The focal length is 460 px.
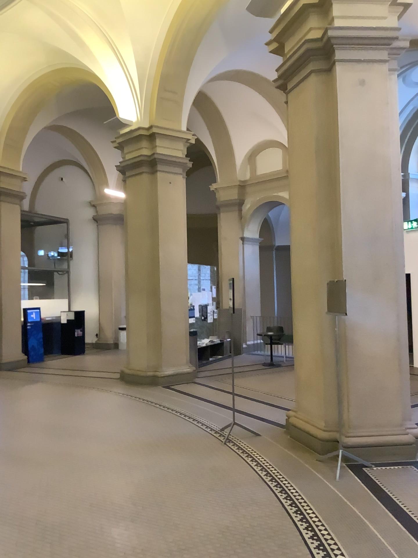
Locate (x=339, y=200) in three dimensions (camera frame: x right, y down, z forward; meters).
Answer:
(1.31, -0.72, 4.62)

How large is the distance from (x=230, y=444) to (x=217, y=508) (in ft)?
4.66

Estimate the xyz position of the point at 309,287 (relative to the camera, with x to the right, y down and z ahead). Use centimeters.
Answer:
(108, 16, 493)

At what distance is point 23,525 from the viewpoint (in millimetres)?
3289

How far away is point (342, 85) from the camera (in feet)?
15.4

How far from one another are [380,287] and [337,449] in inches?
63.9

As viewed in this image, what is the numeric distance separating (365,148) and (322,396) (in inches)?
101

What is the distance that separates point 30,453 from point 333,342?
3260 millimetres

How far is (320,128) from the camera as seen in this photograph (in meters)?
4.86

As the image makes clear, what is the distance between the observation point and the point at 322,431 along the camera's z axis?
475 centimetres

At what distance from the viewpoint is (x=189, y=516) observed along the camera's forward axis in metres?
3.35

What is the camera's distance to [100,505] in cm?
355

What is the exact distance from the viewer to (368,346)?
4.59m

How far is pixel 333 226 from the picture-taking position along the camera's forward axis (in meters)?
4.70

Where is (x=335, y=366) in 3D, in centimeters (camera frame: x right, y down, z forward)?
(127, 93, 464)

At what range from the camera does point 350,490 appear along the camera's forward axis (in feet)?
12.2
